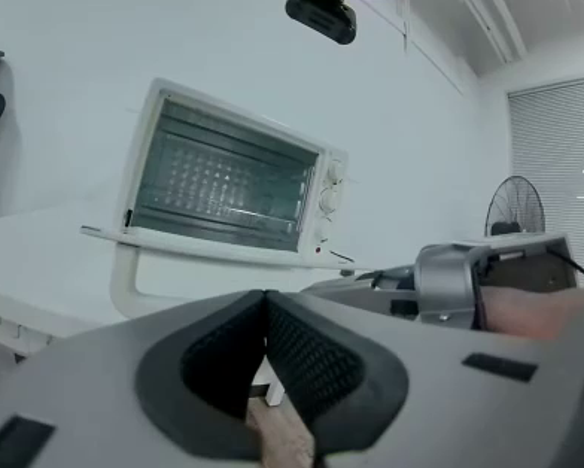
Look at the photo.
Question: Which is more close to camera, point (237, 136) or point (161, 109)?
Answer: point (161, 109)

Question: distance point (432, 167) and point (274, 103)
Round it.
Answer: 116 centimetres

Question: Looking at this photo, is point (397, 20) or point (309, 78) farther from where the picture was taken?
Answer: point (397, 20)

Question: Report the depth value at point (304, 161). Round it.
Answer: 45 centimetres

